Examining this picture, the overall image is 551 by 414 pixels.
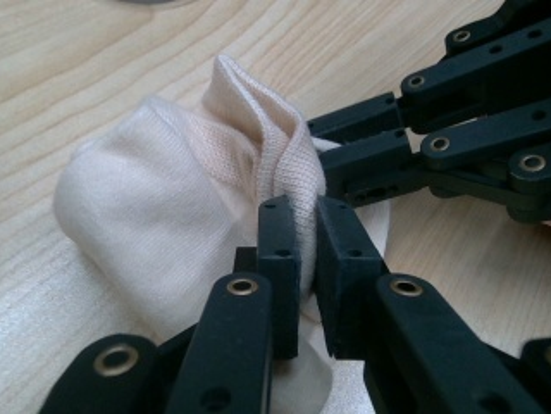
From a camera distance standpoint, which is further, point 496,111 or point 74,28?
point 74,28

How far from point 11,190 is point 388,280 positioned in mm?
116

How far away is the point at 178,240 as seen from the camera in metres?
0.089

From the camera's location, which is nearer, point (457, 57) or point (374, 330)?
point (374, 330)

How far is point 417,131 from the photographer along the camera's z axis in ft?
0.424

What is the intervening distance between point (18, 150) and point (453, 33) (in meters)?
0.153

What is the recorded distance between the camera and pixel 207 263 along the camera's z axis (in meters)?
0.090

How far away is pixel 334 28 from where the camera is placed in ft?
0.656

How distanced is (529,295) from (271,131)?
12.2 cm

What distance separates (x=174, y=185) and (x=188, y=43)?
0.350 feet

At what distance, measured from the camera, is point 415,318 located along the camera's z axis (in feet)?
0.189

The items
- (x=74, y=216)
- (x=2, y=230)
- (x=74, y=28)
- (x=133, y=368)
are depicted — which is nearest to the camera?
(x=133, y=368)

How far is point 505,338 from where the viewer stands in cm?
13.2

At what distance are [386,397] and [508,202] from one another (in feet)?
0.202

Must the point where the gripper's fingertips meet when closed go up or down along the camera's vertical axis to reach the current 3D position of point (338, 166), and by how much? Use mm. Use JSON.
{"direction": "up", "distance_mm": 20}

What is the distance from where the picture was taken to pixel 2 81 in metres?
0.135

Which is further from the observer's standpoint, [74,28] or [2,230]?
[74,28]

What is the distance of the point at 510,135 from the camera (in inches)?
3.68

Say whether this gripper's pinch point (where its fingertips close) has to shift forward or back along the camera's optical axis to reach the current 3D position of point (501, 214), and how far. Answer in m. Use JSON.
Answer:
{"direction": "forward", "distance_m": 0.048}

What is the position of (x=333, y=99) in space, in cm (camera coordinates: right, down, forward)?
(2.6, -4.9, 17.2)

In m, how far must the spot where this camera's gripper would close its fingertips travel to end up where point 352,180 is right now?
0.023

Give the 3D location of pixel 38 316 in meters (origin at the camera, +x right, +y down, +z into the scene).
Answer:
(-0.066, 0.030, 0.101)

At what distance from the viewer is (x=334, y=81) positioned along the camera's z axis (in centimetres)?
17.8

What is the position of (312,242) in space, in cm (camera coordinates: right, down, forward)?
(0.9, 0.9, 9.3)

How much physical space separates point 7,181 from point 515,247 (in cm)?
19.0

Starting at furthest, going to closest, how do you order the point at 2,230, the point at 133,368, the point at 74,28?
the point at 74,28 > the point at 2,230 > the point at 133,368

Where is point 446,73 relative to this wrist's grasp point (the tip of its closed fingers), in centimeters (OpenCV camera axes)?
(4.6, -4.9, 0.3)
